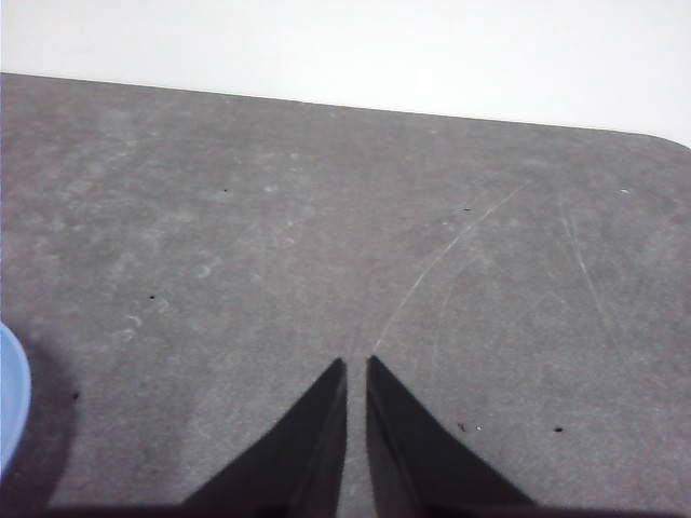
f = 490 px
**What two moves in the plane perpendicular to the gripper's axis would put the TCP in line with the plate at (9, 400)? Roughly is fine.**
The gripper should go 16 centimeters to the left and 7 centimeters down.

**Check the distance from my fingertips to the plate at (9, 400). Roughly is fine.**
The plate at (9, 400) is 19 centimeters away.

